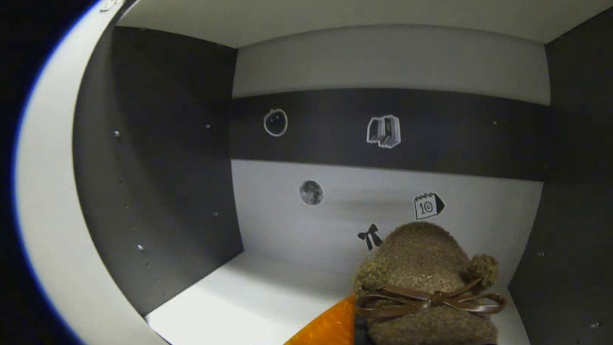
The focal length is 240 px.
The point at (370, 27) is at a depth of 282 mm.
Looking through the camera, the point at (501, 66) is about 207 mm away.
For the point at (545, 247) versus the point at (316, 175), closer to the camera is the point at (545, 247).
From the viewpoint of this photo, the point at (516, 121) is 212 mm away.
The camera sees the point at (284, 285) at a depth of 350 mm.
